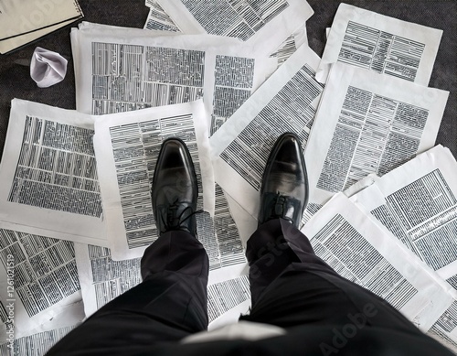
(1) Next: overall length of the newspaper sheet at (163,70). No need to be exact. Don't use digits.
Solution: forty-three centimetres
(2) I'd like to know the width of the crumpled paper ball. No need to be exact. Don't use digits.
Solution: nine centimetres
(3) I need the width of the black leather dress shoe at (175,188). No need to be exact. Don't use digits.
Solution: ten centimetres
